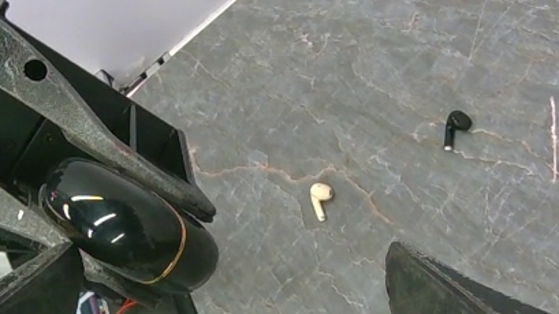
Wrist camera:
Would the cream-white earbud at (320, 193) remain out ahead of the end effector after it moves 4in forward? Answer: yes
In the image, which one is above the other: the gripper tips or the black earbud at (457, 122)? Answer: The black earbud at (457, 122) appears above the gripper tips in the image.
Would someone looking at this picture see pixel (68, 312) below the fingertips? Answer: Yes.
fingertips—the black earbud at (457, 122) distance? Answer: It measures 32.3cm.
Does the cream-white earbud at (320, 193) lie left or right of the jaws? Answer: From what I can see, right.
